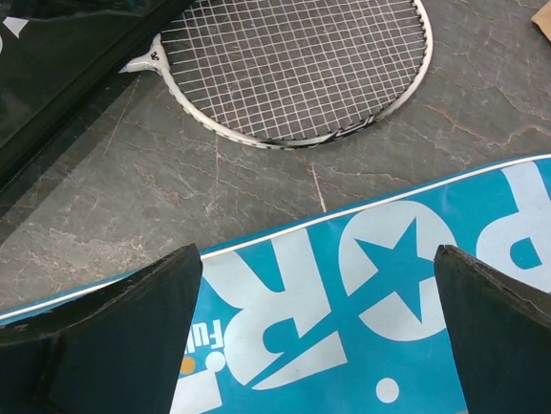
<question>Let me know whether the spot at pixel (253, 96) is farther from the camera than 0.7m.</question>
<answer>No.</answer>
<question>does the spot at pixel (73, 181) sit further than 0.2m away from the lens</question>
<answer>Yes.</answer>
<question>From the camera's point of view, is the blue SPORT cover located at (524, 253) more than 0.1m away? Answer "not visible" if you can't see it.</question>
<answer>Yes.</answer>
